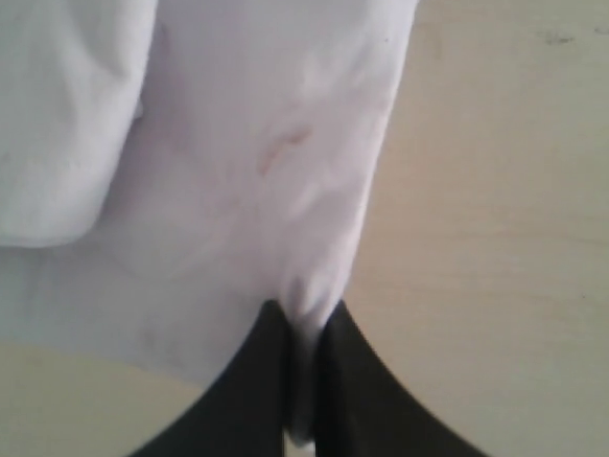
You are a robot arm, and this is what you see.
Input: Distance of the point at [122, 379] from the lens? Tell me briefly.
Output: Around 212 millimeters.
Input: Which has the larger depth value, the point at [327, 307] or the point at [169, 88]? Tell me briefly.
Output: The point at [169, 88].
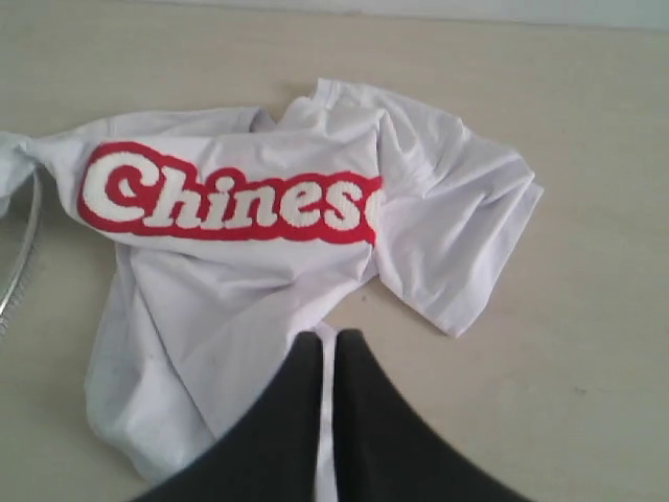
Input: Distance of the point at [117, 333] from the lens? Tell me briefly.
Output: Around 452 millimeters.
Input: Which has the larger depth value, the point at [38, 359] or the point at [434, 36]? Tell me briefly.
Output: The point at [434, 36].
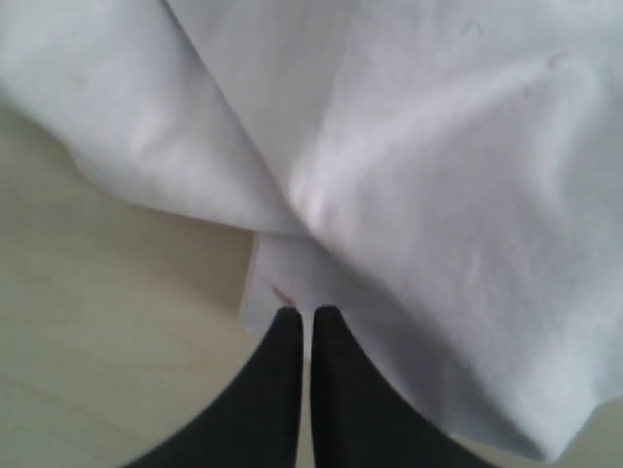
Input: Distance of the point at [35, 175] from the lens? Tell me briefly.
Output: Around 186 millimeters.
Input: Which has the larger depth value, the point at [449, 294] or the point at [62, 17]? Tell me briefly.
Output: The point at [62, 17].
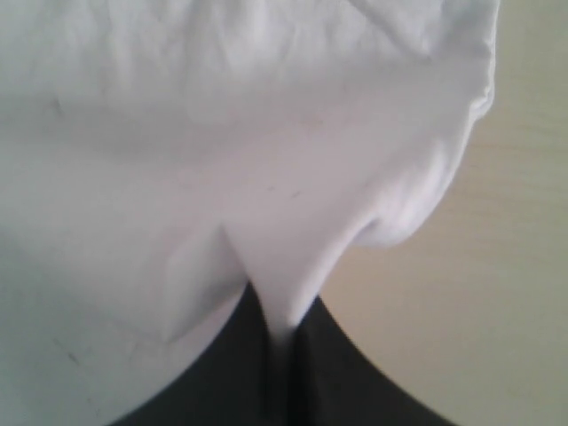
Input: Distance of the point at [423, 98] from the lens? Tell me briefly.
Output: Around 174 millimeters.
